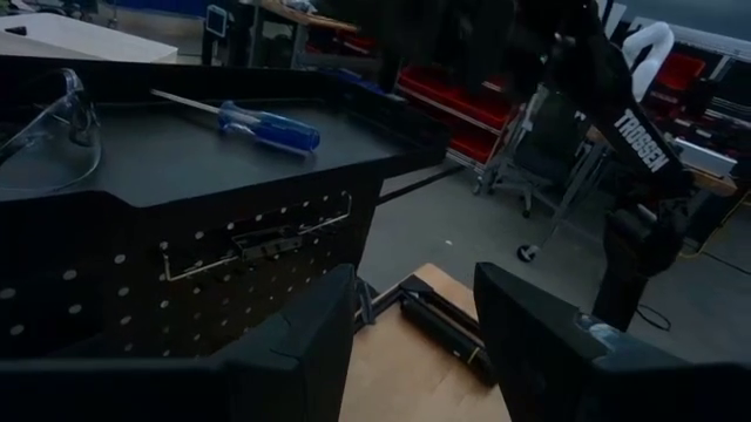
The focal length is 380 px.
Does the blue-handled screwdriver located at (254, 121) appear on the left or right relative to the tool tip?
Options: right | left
left
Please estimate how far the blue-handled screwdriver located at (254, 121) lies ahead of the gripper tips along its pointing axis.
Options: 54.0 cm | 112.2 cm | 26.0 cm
26.0 cm
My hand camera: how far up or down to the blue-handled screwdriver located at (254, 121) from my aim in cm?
1.7 cm up
